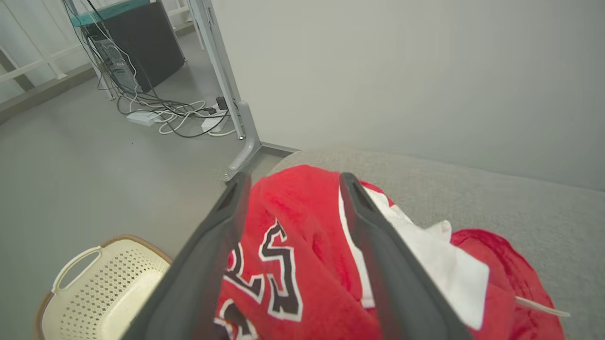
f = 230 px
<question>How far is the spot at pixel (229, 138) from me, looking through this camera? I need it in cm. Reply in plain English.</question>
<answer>The spot at pixel (229, 138) is at a depth of 104 cm.</answer>
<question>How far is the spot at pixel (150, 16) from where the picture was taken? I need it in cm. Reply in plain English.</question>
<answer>From where the picture was taken, the spot at pixel (150, 16) is about 144 cm away.</answer>
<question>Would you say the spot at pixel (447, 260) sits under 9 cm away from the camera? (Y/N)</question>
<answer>N</answer>
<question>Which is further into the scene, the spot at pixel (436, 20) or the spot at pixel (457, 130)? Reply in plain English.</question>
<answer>Looking at the spot at pixel (436, 20) and the spot at pixel (457, 130), the one further back is the spot at pixel (457, 130).</answer>
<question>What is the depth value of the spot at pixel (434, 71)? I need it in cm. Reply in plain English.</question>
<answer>Relative to the camera, the spot at pixel (434, 71) sits at a depth of 46 cm.</answer>
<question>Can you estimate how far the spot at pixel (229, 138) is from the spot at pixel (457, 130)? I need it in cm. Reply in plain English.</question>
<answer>The Euclidean distance from the spot at pixel (457, 130) to the spot at pixel (229, 138) measures 86 cm.</answer>
